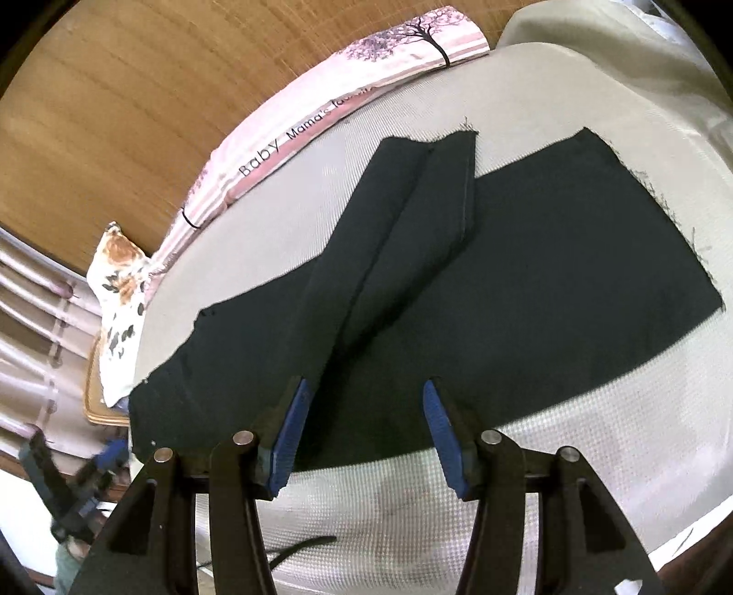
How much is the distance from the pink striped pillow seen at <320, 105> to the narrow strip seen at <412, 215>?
284 millimetres
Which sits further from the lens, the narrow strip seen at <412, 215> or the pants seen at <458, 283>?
the narrow strip
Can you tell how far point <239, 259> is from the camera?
385 millimetres
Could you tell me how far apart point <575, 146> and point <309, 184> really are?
322 millimetres
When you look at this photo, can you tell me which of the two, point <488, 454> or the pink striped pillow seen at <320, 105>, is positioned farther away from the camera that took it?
the pink striped pillow seen at <320, 105>
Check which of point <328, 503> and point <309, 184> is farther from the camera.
point <309, 184>
